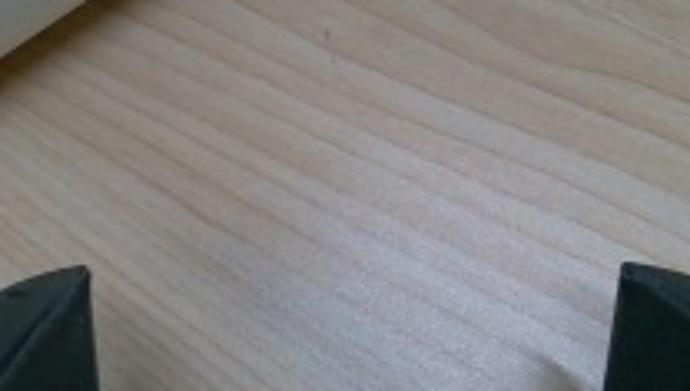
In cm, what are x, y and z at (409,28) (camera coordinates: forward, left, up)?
(15.0, -1.3, 3.3)

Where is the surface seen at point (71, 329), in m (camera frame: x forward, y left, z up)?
(0.076, 0.030, -0.015)

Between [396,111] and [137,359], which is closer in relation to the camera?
[137,359]

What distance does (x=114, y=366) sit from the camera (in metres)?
0.104

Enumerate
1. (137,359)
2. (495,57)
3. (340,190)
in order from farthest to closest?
1. (495,57)
2. (340,190)
3. (137,359)

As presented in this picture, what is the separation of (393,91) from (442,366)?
0.181 feet

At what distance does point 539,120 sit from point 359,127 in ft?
0.110

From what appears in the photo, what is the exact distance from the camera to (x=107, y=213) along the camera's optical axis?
11.9cm

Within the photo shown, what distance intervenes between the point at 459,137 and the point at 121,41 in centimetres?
6.8

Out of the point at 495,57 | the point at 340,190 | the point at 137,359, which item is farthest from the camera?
the point at 495,57

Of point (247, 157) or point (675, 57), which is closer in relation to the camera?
point (247, 157)

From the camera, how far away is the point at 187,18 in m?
0.146

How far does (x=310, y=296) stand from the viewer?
11.3cm

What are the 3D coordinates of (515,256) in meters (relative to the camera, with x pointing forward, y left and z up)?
(0.121, -0.028, -0.010)

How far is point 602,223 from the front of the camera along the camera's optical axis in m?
0.126

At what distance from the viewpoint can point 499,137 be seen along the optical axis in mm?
135

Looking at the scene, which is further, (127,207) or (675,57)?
(675,57)

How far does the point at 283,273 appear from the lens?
11.5cm

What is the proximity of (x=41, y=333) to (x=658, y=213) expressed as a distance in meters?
0.104

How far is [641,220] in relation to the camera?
127 millimetres

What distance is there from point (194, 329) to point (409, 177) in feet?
0.152

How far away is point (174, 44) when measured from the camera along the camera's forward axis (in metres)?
0.142

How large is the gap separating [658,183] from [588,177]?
1.2cm
